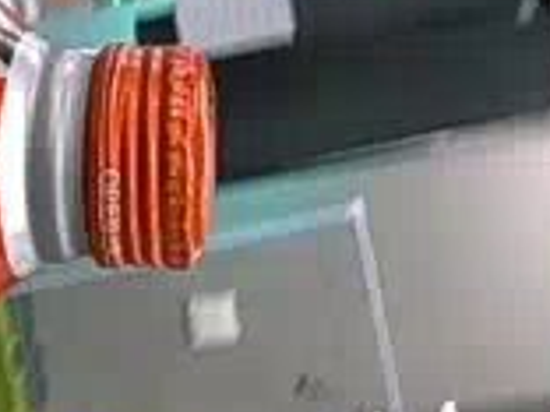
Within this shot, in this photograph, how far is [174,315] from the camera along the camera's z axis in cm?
215.1

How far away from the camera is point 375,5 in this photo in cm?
137.5

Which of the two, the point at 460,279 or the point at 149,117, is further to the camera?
the point at 460,279

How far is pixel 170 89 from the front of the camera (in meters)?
0.123

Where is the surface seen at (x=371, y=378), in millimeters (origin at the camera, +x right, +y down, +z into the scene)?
(247, 466, 2229)

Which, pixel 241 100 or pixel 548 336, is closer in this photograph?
pixel 241 100

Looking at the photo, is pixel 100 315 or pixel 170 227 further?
pixel 100 315

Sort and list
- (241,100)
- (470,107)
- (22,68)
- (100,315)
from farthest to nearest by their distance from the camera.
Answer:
(100,315) → (470,107) → (241,100) → (22,68)

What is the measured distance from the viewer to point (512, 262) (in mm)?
2195

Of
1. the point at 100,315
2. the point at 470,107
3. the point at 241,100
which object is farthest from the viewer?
the point at 100,315

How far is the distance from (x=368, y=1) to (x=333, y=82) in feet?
0.562

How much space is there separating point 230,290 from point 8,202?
2050 millimetres

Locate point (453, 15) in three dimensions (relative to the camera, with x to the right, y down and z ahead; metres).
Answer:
(0.288, -0.320, 1.343)

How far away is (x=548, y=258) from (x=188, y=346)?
0.972 meters

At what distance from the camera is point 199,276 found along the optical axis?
2140 mm

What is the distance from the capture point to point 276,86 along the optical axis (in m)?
1.309

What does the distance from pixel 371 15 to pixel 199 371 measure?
1202mm

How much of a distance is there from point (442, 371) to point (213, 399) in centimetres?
62.1

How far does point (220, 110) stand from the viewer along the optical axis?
1.323m

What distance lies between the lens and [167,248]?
0.129m

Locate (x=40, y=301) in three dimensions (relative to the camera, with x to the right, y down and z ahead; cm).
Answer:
(-66.7, 27.5, 212.5)

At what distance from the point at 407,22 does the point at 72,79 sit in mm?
1277

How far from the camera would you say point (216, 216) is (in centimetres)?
212.1
